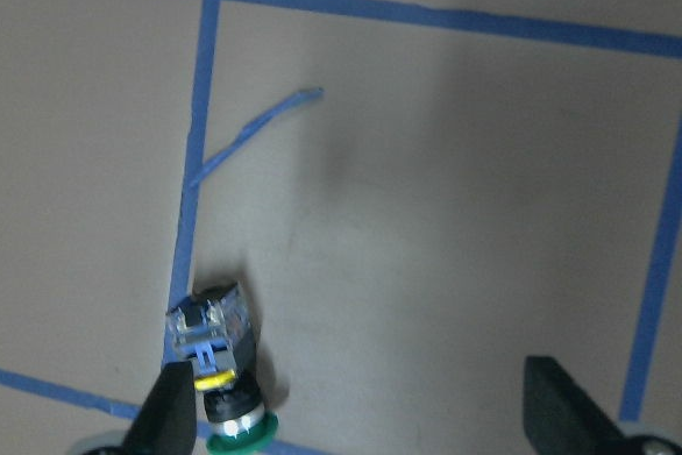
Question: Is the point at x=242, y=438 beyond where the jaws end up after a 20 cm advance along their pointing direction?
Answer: No.

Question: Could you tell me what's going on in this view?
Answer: A camera looks down at a pale grey surface marked out with strips of tape. A small object made of stacked, differently coloured parts is near the lower left, and dark gripper fingers show at the bottom edge. Most of the marked area is empty.

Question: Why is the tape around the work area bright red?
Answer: It isn't red; the tape is blue.

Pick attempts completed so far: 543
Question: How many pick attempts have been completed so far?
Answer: 543 pick attempts

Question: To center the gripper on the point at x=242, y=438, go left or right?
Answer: Left for the point at x=242, y=438.

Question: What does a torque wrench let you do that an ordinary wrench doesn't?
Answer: It lets you tighten a bolt or nut to a specific, measured torque.

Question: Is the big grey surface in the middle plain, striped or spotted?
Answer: Plain

